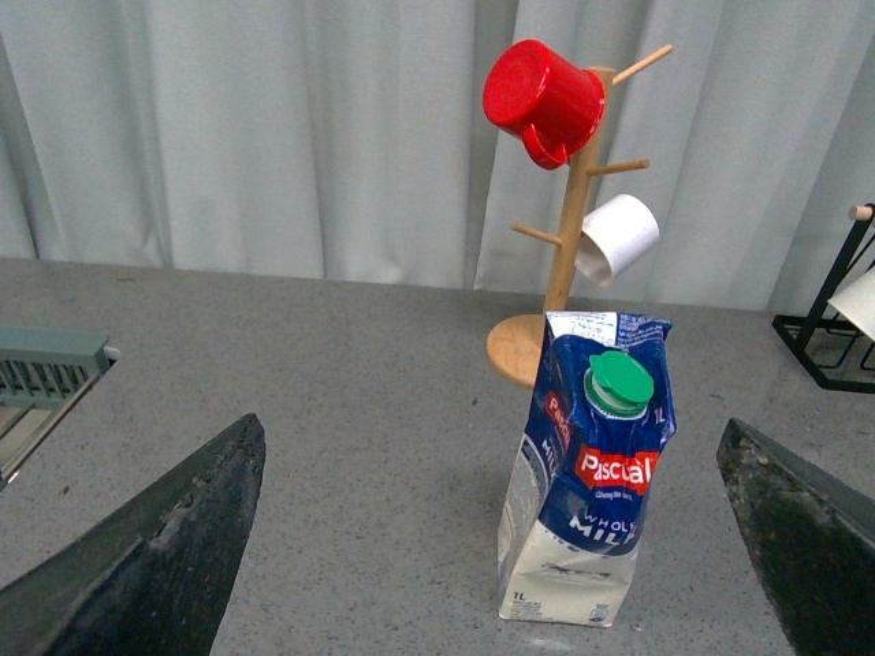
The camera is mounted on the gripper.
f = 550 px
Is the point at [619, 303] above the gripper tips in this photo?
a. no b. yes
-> b
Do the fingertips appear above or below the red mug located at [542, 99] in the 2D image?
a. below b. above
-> a
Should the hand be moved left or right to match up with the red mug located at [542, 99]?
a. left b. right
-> b
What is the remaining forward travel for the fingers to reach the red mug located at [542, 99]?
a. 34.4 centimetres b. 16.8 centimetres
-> a
